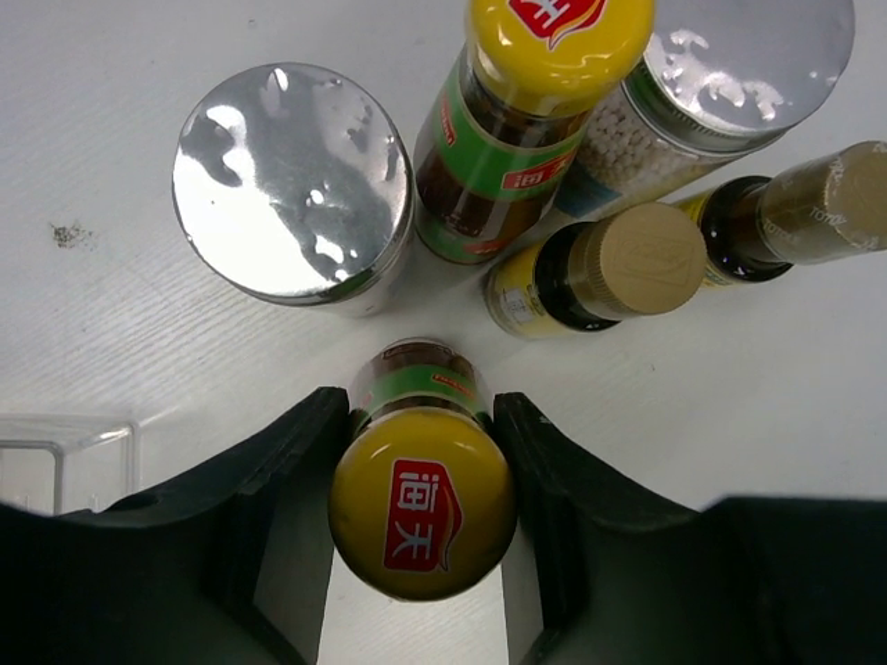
In reality, the silver-lidded jar is 5.6 cm wide.
Between the silver-lidded jar and the dark sauce bottle, the one that lies farther from the camera is the silver-lidded jar.
